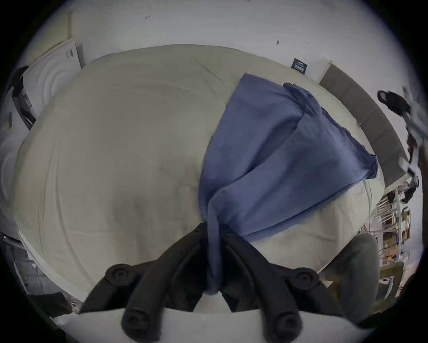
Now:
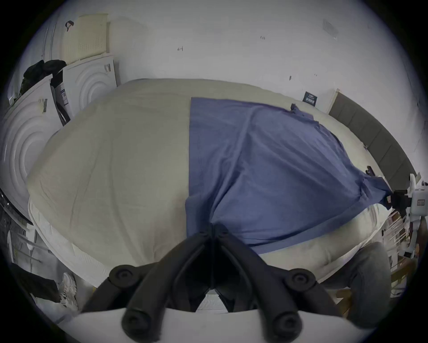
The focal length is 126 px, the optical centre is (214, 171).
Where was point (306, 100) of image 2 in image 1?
[294, 67]
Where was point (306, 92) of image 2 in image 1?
[295, 59]
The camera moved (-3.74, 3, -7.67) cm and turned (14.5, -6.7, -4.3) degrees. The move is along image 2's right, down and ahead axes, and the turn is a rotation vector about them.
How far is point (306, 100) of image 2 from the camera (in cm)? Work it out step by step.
Same point in image 1: (294, 67)
Lens distortion: too large to triangulate
Depth by eye ≈ 93.4 cm
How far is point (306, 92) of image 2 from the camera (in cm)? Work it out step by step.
Same point in image 1: (295, 59)
Lens distortion: too large to triangulate
Depth by eye ≈ 87.2 cm
